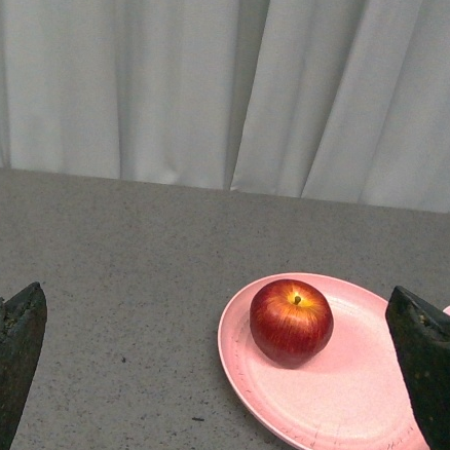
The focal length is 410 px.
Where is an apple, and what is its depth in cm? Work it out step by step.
Position in the image: (291, 317)
Edges: (260, 290), (319, 350)
Apparent span = sqrt((319 - 260)^2 + (350 - 290)^2) = 84 px
Actual span: about 7.7 cm
Distance = focal length * actual span / apparent span = 410 * 7.7 / 84 = 37.6 cm
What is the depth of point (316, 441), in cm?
35.1
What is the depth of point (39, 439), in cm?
34.6
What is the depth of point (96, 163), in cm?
74.0
